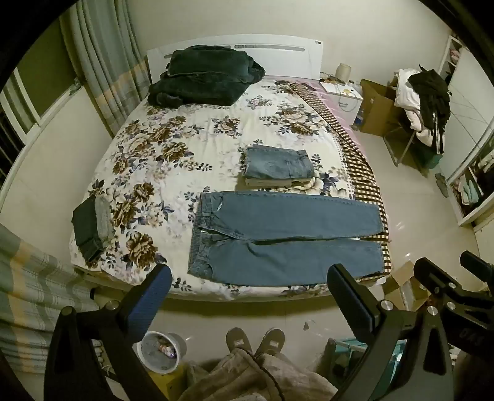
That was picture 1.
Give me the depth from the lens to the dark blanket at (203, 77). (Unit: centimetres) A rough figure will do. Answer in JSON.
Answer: {"result_cm": 116}
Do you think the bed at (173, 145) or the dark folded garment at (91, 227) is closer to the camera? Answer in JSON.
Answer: {"result": "dark folded garment"}
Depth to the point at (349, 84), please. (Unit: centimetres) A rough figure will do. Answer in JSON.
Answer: {"result_cm": 158}
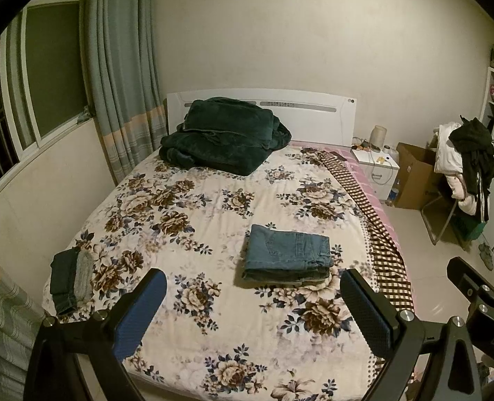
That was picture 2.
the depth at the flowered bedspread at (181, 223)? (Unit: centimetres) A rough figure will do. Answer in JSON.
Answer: {"result_cm": 101}
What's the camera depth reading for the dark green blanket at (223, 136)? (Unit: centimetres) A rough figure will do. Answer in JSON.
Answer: {"result_cm": 147}
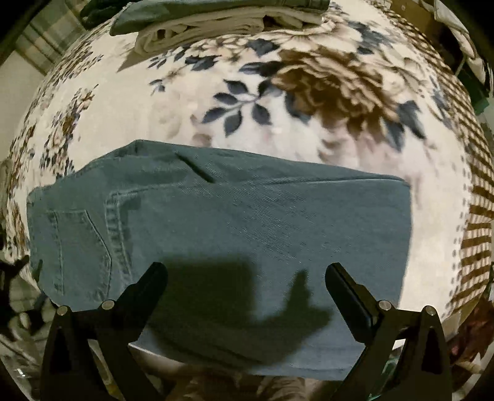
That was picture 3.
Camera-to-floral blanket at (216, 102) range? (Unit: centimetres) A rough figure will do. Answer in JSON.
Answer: {"result_cm": 20}
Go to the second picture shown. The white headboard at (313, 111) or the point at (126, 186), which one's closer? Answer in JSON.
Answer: {"result": "point at (126, 186)"}
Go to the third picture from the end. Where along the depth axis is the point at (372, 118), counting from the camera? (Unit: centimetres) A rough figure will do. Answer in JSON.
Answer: {"result_cm": 164}
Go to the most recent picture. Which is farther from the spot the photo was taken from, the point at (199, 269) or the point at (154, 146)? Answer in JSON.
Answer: {"result": "point at (154, 146)"}
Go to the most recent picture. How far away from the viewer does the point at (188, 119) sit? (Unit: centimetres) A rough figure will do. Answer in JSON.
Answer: {"result_cm": 21}
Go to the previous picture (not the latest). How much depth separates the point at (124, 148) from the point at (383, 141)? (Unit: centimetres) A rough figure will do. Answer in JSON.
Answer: {"result_cm": 31}
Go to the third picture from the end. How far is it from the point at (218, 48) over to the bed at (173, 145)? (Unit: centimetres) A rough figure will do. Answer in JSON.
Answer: {"result_cm": 115}
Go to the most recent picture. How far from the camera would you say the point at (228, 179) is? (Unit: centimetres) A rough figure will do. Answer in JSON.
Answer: {"result_cm": 18}
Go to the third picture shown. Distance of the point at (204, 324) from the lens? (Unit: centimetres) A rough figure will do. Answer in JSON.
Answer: {"result_cm": 17}
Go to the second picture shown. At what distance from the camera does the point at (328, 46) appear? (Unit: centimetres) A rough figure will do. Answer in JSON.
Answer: {"result_cm": 141}
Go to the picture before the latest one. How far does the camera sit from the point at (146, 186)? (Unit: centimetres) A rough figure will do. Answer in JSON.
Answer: {"result_cm": 127}
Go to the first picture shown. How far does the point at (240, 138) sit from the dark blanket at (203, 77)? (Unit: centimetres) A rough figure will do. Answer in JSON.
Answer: {"result_cm": 69}
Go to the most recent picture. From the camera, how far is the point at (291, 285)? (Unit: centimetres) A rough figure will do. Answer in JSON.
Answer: {"result_cm": 17}
